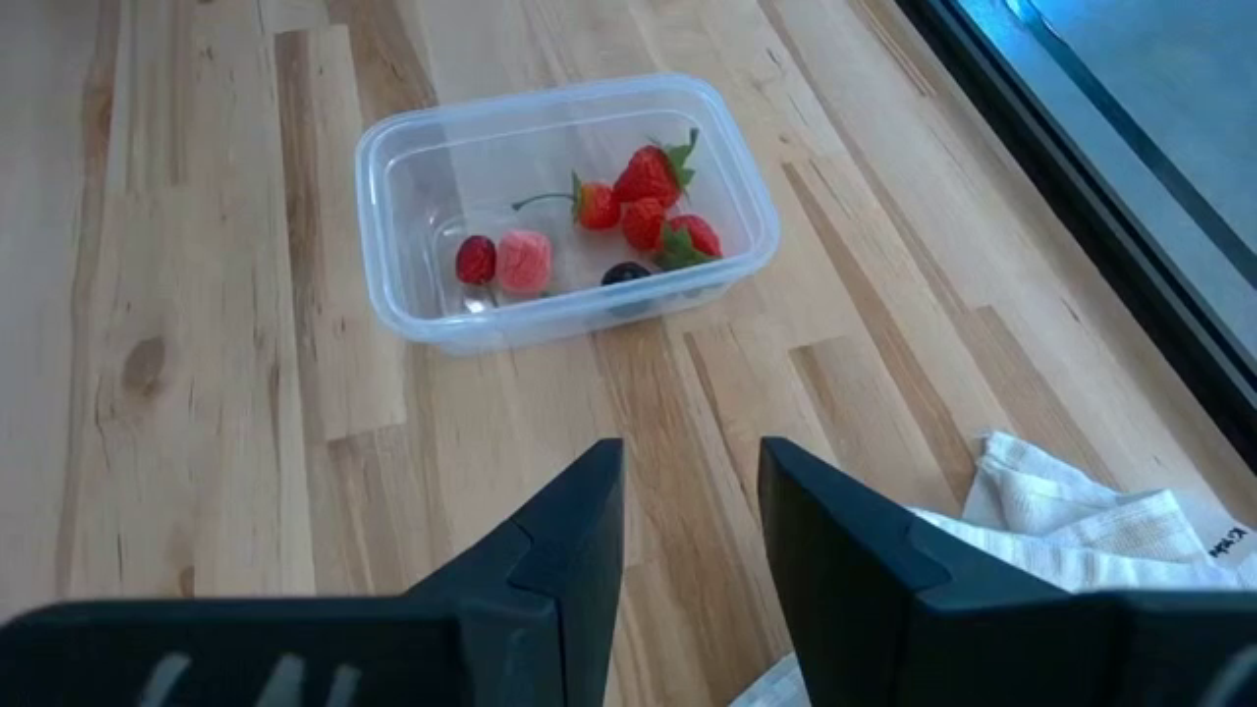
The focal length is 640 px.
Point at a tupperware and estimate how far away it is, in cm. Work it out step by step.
Position in the image: (456, 160)
Edge pixels: (364, 245), (761, 179)
Span in pixels = √((761 − 364)² + (245 − 179)²) = 402 px
Physical span ≈ 18.1 cm
Distance from the camera = focal length × physical span / span in pixels = 640 × 18.1 / 402 = 28.8 cm
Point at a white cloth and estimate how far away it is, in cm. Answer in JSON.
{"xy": [1096, 539], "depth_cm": 25.2}
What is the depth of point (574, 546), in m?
0.068
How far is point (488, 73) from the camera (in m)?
0.383
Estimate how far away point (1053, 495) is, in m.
0.266
